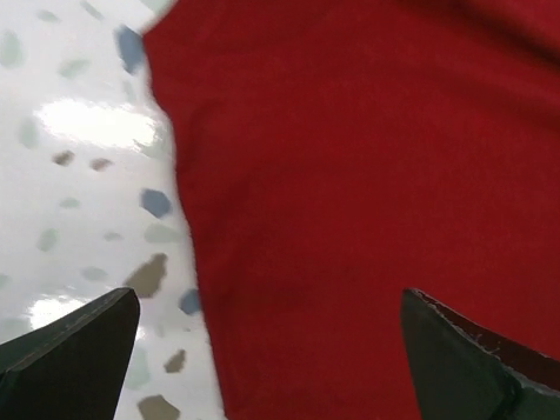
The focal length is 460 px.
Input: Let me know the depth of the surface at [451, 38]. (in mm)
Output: 242 millimeters
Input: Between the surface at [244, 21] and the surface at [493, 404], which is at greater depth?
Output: The surface at [244, 21]
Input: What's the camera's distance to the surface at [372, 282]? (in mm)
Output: 238 millimeters
